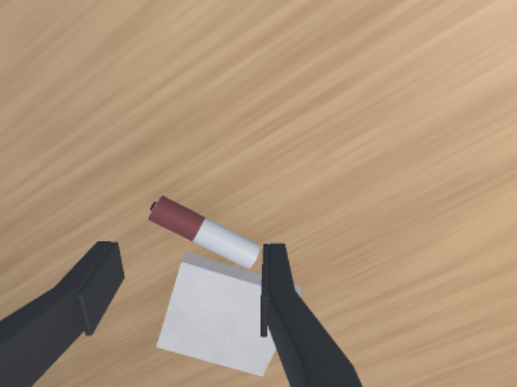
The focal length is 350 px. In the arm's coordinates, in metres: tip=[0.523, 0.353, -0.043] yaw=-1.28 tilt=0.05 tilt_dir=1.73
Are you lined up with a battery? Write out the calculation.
Battery: pixel (203, 232)
Going straight down, the gripper lands at: (214, 208)
Error right in the picture: about -0.001 m
Error up in the picture: about -0.005 m
Picture right, in the arm's axes = (cos(yaw), sin(yaw)) = (cos(-1.28), sin(-1.28)) = (0.287, -0.958)
Picture up, in the arm's axes = (-sin(yaw), cos(yaw)) = (0.958, 0.287)
Move = error right * picture right + error up * picture up = -0.001 * (0.287, -0.958) + (-0.005) * (0.958, 0.287) = (-0.005, 0.000) m
New position = tip + move = (0.523, 0.353) + (-0.005, 0.000) = (0.518, 0.353) m
Length of the move = sqrt((-0.005)^2 + 0.000^2) = 0.005 m
Lined up (within 0.02 m)? 0.005 < 0.02, so yes
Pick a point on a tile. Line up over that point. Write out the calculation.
Tile: pixel (217, 316)
Going straight down, the gripper lands at: (214, 208)
Error right in the picture: about 0.001 m
Error up in the picture: about -0.050 m
Picture right, in the arm's axes = (cos(yaw), sin(yaw)) = (cos(-1.28), sin(-1.28)) = (0.287, -0.958)
Picture up, in the arm's axes = (-sin(yaw), cos(yaw)) = (0.958, 0.287)
Move = error right * picture right + error up * picture up = 0.001 * (0.287, -0.958) + (-0.050) * (0.958, 0.287) = (-0.048, -0.015) m
New position = tip + move = (0.523, 0.353) + (-0.048, -0.015) = (0.475, 0.338) m
Length of the move = sqrt((-0.048)^2 + (-0.015)^2) = 0.050 m
Already lined up (within 0.02 m)? 0.050 >= 0.02, so no
